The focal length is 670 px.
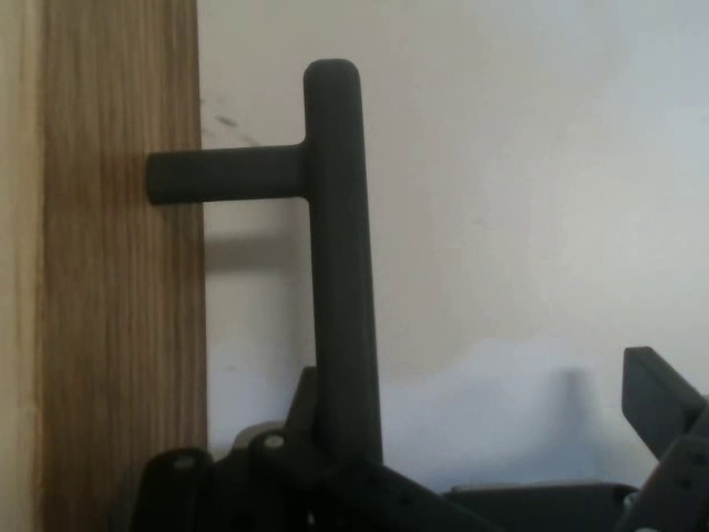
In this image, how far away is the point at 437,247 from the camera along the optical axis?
232mm

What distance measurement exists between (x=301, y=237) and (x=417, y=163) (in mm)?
48

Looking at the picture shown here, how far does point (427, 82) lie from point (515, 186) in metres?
0.049

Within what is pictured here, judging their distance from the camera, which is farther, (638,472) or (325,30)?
(325,30)

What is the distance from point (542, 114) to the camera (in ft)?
0.777

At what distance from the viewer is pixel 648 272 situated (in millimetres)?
226

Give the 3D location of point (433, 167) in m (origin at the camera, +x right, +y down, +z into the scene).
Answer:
(0.028, -0.034, 0.236)

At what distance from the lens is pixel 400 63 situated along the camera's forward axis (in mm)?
243

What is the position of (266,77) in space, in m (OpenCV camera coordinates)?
(-0.032, -0.069, 0.245)

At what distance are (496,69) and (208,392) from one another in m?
0.152

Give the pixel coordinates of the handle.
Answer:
(338, 277)

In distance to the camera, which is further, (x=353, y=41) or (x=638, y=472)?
(x=353, y=41)

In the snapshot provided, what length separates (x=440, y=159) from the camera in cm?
23.7

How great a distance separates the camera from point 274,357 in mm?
229

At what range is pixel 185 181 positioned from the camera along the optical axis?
15.3 cm

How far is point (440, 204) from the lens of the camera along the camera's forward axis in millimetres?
234

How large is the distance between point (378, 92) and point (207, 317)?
0.100 metres
